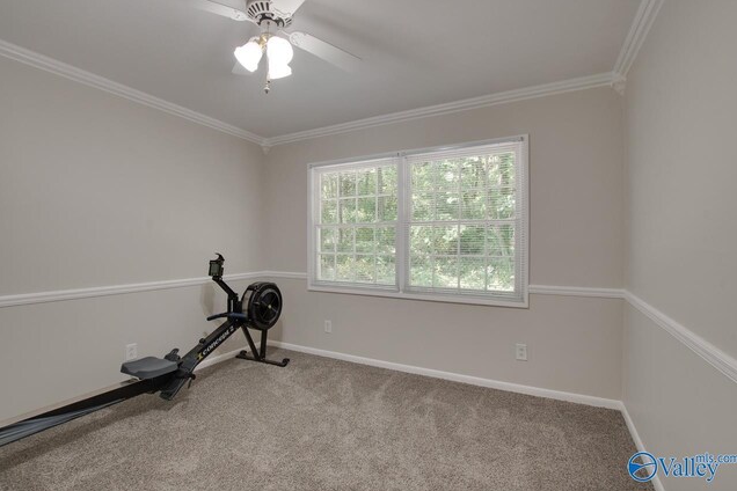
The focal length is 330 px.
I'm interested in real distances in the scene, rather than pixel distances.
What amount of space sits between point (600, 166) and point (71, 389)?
4.23m

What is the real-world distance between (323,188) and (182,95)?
62.0 inches

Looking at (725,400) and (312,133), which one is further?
(312,133)

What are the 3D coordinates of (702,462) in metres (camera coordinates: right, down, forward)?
(1.19, 0.77, 1.16)

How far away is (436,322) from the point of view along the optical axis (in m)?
3.04

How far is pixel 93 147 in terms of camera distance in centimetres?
251

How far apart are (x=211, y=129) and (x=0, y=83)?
150 cm

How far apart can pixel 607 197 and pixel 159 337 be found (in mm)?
3864

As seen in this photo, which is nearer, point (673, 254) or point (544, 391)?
point (673, 254)

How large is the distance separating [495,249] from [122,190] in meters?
3.16

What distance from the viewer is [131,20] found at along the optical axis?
1.83m

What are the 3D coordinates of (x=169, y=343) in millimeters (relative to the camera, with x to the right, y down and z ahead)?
(-1818, 897, 3004)

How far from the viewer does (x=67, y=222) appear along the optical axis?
2375mm

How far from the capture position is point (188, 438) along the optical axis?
6.87ft

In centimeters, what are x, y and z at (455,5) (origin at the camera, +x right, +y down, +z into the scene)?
(46, -125, 170)

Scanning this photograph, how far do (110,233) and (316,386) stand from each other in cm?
209

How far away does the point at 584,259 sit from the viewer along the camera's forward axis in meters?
2.50

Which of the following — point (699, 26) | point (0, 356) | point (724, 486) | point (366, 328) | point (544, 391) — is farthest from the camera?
point (366, 328)

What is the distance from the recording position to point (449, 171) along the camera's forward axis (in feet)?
9.94

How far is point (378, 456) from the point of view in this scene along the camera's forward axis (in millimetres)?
1923

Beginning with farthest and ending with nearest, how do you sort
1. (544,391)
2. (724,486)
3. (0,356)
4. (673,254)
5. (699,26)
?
(544,391) > (0,356) > (673,254) > (699,26) > (724,486)

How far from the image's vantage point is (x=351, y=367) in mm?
3261

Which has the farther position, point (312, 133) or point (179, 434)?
point (312, 133)
